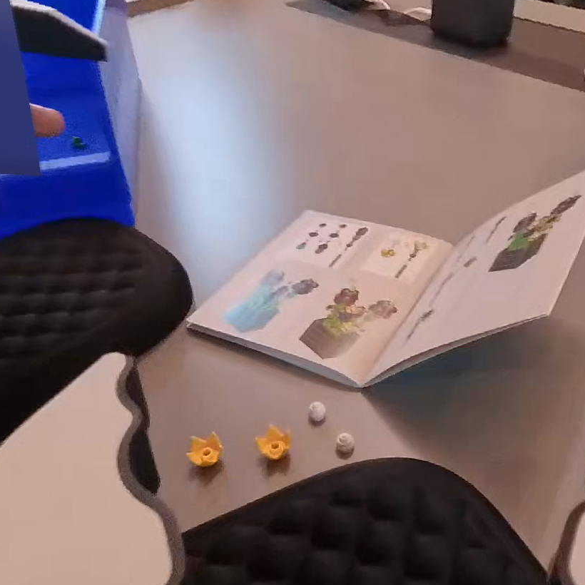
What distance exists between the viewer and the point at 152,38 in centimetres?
68.8

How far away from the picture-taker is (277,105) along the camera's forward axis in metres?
0.515

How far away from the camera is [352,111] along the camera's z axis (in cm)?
49.0

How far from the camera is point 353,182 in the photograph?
0.404m

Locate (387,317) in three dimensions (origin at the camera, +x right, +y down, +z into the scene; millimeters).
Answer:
(49, 13, 284)

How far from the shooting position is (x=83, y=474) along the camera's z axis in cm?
9.0

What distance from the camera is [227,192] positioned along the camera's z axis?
412mm

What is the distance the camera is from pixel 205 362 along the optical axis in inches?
11.17

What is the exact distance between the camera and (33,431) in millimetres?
102

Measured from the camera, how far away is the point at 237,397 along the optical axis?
26.3 cm
